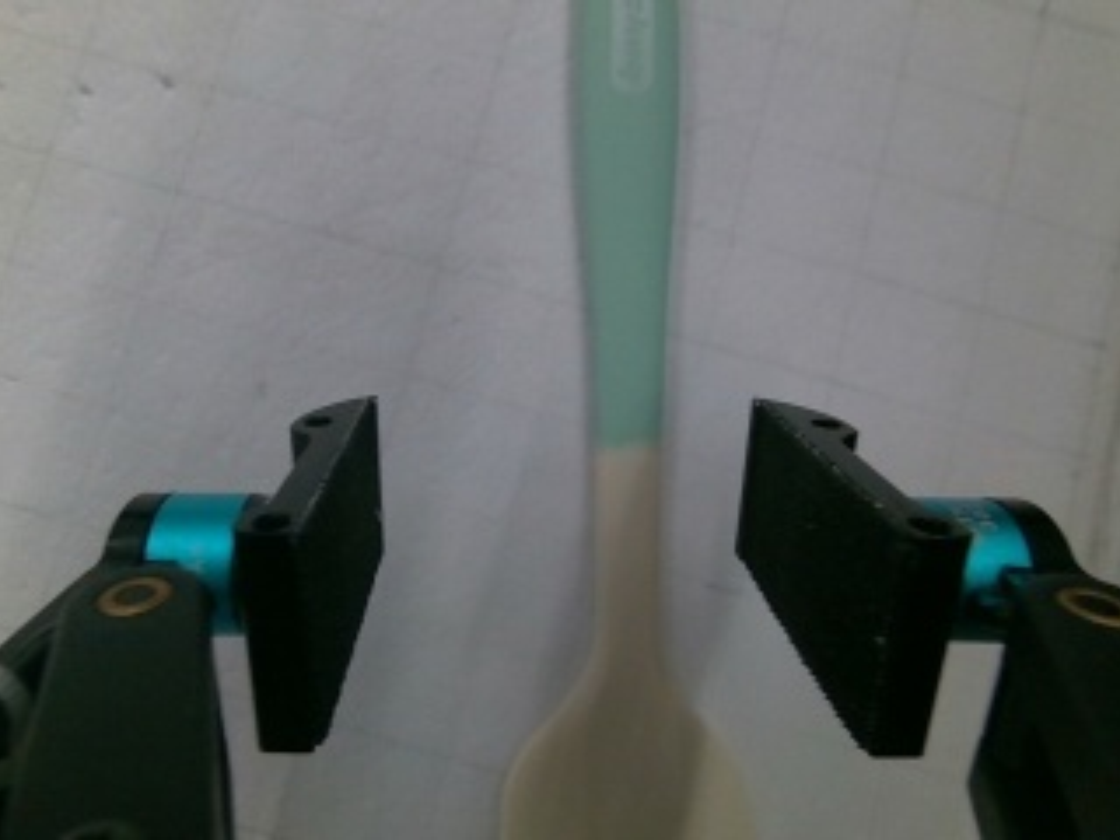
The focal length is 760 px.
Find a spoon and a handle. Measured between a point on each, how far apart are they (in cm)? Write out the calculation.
Spoon: at (628, 771), depth ≈ 12.8 cm
Handle: at (628, 127), depth ≈ 13.7 cm
Difference across the image ≈ 11.2 cm
Depth difference = 13.7 − 12.8 = 0.9 cm
Straight-line distance = √(difference across the image² + depth difference²) = √(11.2² + 0.9²) = 11.2 cm
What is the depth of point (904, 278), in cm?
13.7
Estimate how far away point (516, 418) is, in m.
0.132
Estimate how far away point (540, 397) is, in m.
0.133
